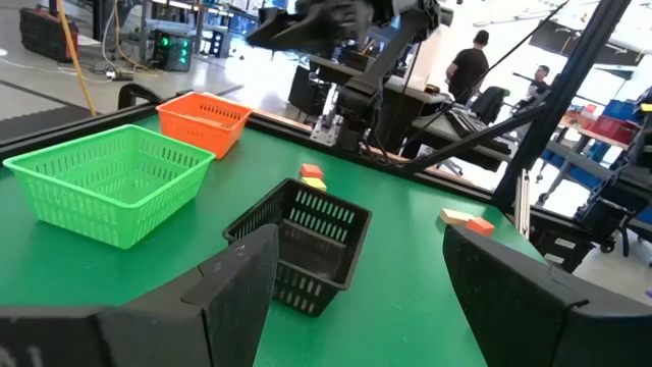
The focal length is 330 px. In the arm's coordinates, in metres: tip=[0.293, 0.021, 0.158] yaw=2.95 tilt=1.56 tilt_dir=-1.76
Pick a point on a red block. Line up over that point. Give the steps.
Red block: at (311, 171)
Going straight down, the gripper lands: below the picture
Error right in the picture ≈ -0.009 m
Error up in the picture ≈ 0.417 m
Picture right, in the arm's axes = (cos(yaw), sin(yaw)) = (cos(2.95), sin(2.95)) = (-0.982, 0.190)
Picture up, in the arm's axes = (-sin(yaw), cos(yaw)) = (-0.190, -0.982)
Move = error right · picture right + error up · picture up = -0.009 · (-0.982, 0.190) + 0.417 · (-0.190, -0.982) = (-0.070, -0.411) m
New position = tip + move = (0.293, 0.021) + (-0.070, -0.411) = (0.223, -0.390) m
Length of the move = √((-0.070)² + (-0.411)²) = 0.417 m
Already lined up (within 0.02 m)? 0.417 ≥ 0.02, so no
